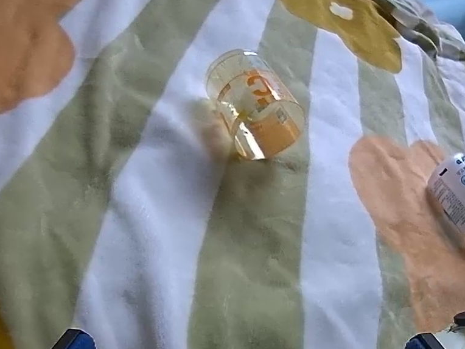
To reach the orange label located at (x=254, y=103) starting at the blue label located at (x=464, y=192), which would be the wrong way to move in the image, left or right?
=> right
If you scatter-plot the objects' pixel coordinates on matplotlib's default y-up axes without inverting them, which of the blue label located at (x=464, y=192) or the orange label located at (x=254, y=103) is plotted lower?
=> the orange label
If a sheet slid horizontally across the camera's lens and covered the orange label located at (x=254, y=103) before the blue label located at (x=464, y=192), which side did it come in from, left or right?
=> left
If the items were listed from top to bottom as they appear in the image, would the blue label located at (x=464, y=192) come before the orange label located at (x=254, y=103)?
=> no
